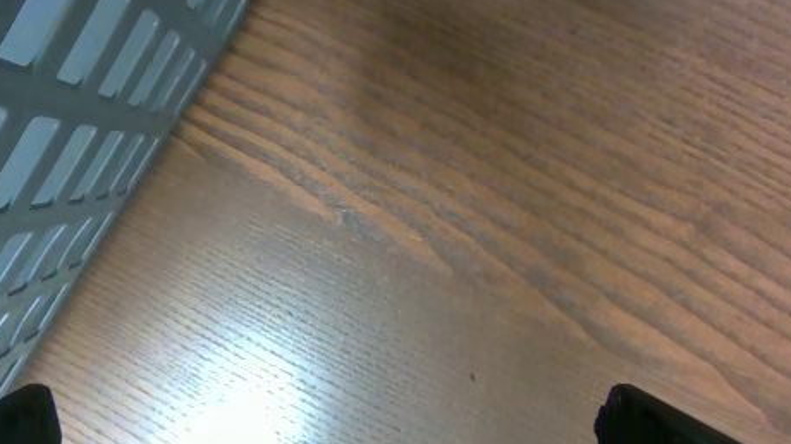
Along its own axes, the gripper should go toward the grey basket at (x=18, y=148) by 73 millimeters left and 29 millimeters up.
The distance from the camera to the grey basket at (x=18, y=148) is 134 millimeters.
